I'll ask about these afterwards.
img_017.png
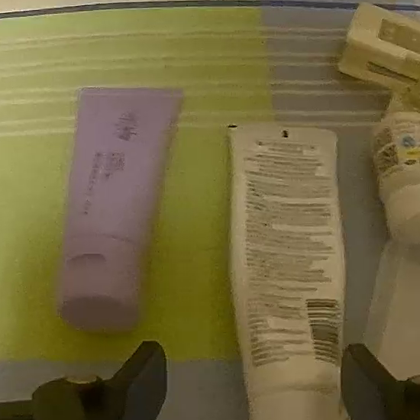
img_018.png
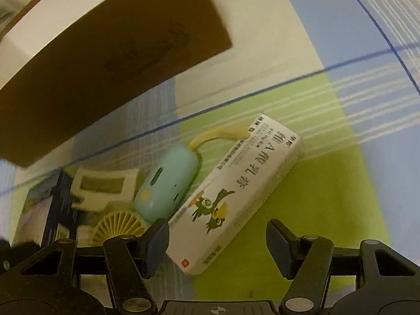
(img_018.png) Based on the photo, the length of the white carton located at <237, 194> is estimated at 12.6 cm.
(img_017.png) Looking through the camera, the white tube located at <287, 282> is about 19.0 cm away.
